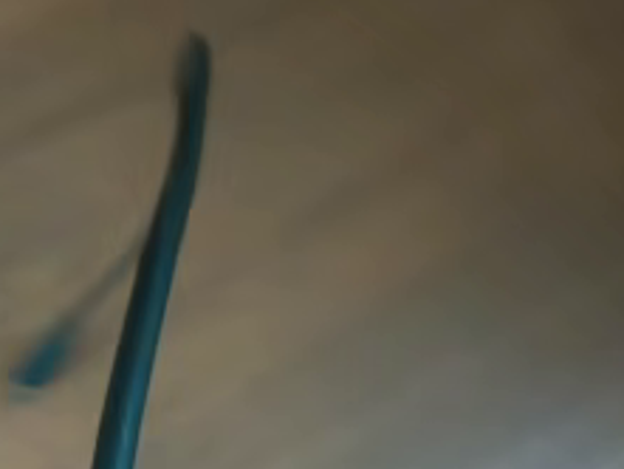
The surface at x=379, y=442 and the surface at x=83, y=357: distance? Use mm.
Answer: Approx. 137 mm
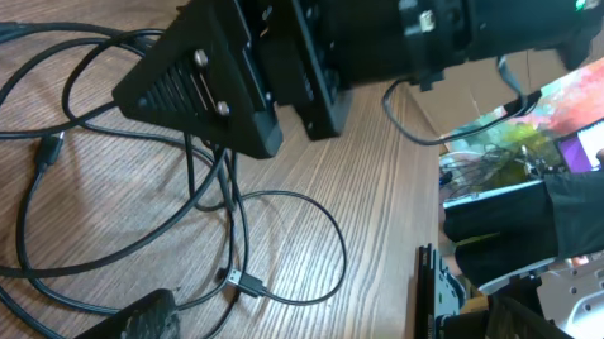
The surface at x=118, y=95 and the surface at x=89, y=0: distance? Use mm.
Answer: Approx. 164 mm
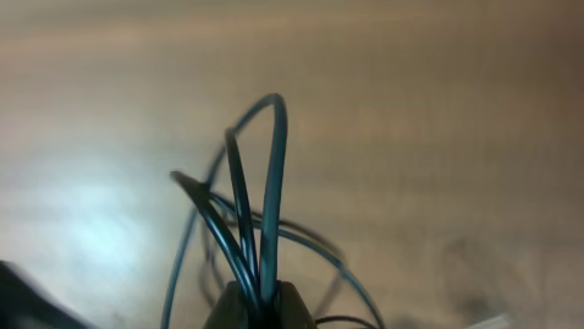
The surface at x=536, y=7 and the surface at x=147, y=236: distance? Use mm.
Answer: Approx. 475 mm
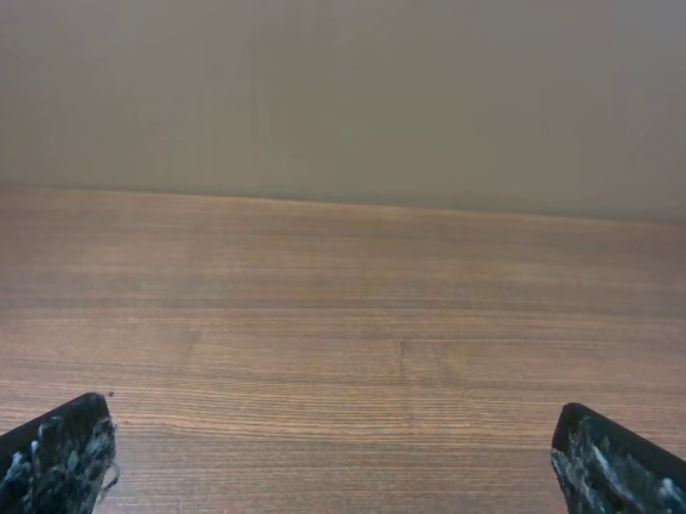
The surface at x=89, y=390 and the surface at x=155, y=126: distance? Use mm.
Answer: Approx. 372 mm
